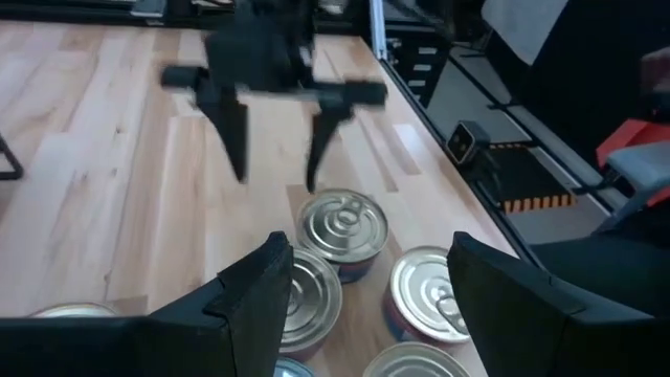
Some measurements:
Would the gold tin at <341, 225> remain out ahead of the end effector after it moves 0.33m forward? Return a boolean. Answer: False
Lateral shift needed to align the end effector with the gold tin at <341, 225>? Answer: 0.007m to the left
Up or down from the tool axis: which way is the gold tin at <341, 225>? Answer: Down
